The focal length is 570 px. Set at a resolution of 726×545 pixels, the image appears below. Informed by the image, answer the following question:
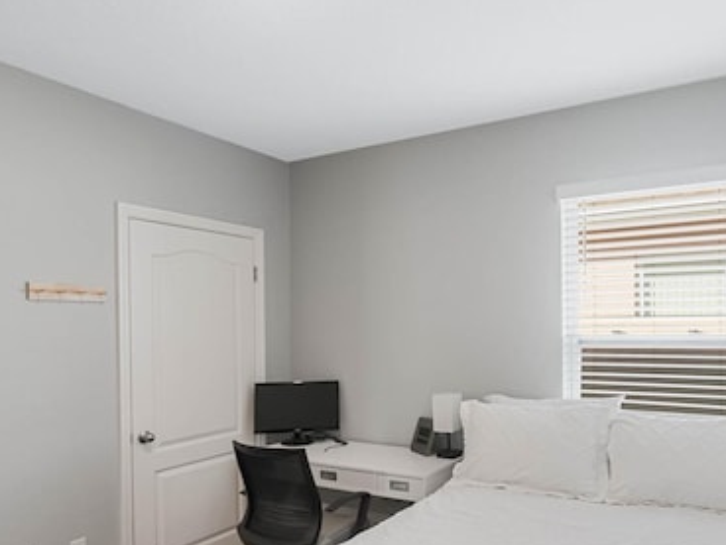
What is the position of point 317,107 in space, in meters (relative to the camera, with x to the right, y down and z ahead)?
(-0.21, -0.86, 3.14)

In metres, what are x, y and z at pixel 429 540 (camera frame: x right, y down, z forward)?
(0.24, 0.96, 1.97)

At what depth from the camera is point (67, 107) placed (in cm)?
302

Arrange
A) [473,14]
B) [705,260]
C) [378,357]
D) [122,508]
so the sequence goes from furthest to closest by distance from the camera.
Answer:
[378,357] → [122,508] → [705,260] → [473,14]

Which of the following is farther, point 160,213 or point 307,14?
point 160,213

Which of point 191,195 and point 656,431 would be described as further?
point 191,195

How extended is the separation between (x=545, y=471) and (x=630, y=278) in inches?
42.9

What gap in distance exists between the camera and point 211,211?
364 centimetres

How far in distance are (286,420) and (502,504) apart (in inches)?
68.3

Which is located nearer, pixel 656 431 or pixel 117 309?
pixel 656 431

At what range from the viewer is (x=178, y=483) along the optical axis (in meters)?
3.30

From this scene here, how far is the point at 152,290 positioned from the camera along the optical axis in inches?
129

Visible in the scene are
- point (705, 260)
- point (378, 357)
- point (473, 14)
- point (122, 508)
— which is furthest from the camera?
point (378, 357)

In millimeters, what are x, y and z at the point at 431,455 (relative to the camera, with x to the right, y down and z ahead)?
(403, 1052, 3175)

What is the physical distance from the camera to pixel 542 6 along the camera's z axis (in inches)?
81.1

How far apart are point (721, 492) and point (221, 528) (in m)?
2.77

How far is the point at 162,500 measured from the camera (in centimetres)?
322

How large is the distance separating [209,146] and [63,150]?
0.87m

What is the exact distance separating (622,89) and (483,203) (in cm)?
95

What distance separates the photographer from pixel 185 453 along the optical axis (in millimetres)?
3345

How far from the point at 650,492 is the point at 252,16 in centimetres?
242

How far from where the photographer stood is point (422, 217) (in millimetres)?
3535

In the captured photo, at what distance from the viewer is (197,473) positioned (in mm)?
3398
